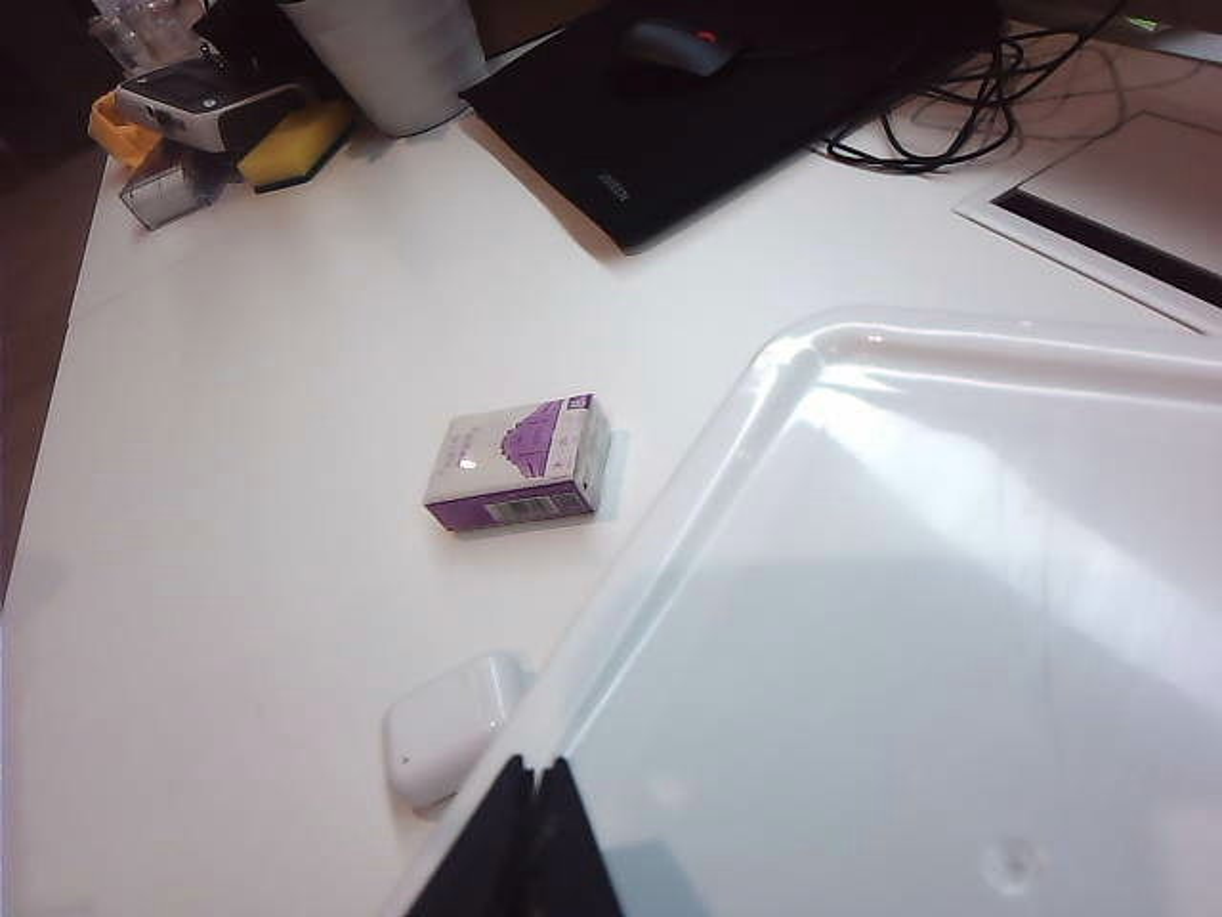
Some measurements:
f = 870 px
Actual length of the white-and-purple box, please. Use cm.
Answer: 8.1 centimetres
What distance is the white-and-purple box from the camera at, in cm?
Answer: 37.7 centimetres
